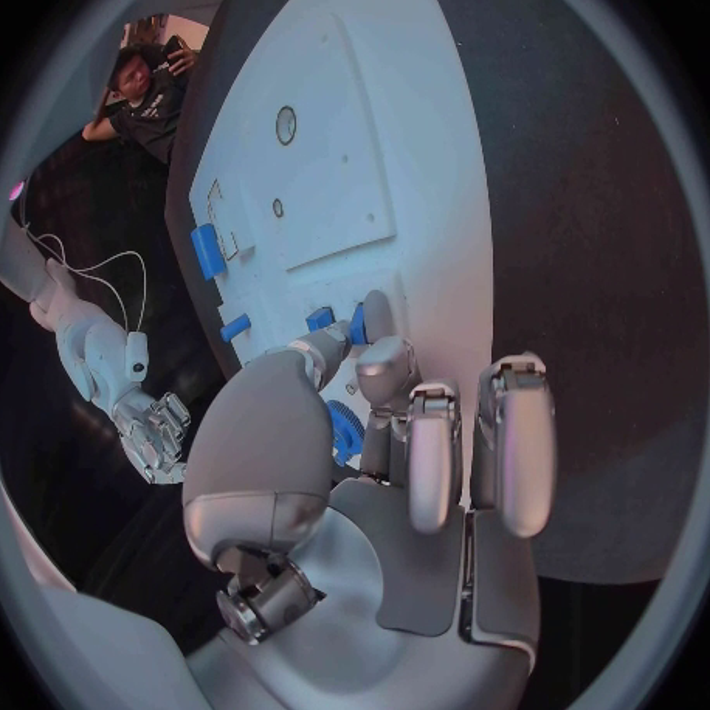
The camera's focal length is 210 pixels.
Judging by eye, the spot at (352,312) is fourteen centimetres from the camera.
The image puts the spot at (224,216) at a depth of eighteen centimetres.
Between the spot at (419,309) and the spot at (515,220), the object deeper in the scene is the spot at (419,309).
Along the camera's viewing axis, the spot at (220,188) is seventeen centimetres out.
The camera sees the spot at (428,244) at a depth of ten centimetres.
The depth of the spot at (487,172) is seven centimetres.
